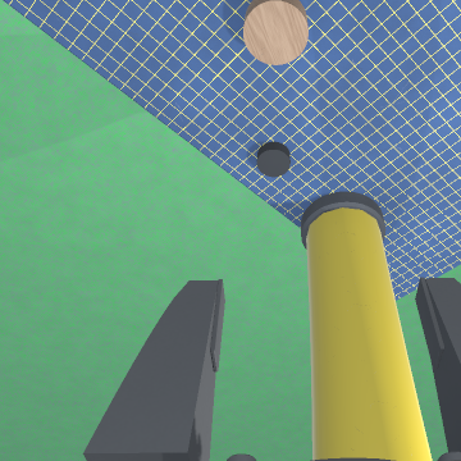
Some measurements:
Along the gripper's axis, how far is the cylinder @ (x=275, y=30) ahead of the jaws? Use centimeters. 31.3 centimeters along the approach axis.
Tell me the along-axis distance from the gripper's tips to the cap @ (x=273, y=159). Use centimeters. Approx. 32.5 centimeters.
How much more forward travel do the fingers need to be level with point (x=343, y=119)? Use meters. 0.338 meters from the fingertips.
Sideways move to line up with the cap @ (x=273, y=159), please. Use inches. Close to 0.7 inches to the left.
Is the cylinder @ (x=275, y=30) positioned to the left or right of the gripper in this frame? Confirmed: left.
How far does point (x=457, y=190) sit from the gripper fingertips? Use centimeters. 44.0 centimeters.
